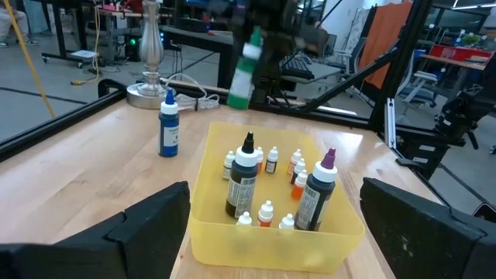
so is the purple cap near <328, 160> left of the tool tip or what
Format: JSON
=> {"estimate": false}
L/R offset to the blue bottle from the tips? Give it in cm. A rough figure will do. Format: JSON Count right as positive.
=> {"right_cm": -15}
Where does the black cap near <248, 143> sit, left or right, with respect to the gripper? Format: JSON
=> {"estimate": "left"}
